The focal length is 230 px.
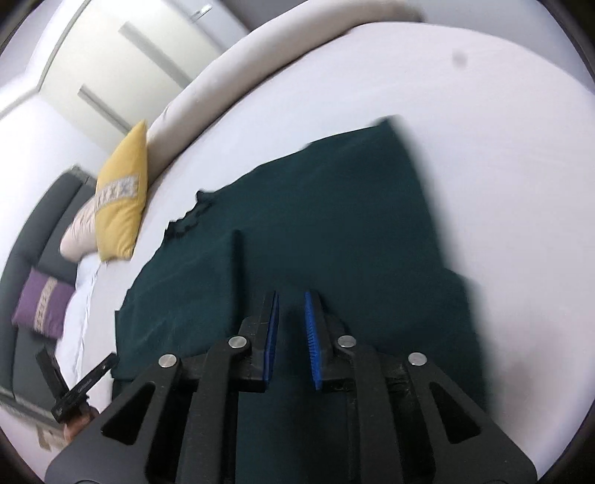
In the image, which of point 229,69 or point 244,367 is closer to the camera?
point 244,367

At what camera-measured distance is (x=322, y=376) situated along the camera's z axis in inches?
2.65

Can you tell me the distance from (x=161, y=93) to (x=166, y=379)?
95.62 inches

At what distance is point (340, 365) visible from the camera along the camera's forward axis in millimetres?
71

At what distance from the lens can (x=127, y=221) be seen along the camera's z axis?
578 mm

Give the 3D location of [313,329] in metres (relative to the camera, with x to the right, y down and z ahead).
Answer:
(0.006, 0.034, 0.088)

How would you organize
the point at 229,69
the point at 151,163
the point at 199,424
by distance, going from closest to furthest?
the point at 199,424, the point at 229,69, the point at 151,163

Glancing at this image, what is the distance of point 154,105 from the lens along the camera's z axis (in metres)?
1.580

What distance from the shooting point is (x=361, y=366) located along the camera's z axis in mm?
66

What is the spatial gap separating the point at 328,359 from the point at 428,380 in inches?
1.41

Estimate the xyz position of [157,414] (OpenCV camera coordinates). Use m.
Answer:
(-0.038, 0.046, 0.041)

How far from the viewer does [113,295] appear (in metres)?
0.450

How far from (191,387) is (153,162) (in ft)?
3.059

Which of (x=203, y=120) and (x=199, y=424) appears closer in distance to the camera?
(x=199, y=424)

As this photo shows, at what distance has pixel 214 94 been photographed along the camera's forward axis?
580mm

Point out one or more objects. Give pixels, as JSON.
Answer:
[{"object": "purple cushion", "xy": [41, 305]}, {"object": "garment", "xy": [327, 231]}]

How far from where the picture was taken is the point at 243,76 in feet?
1.796

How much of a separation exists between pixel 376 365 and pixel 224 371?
1.94 inches
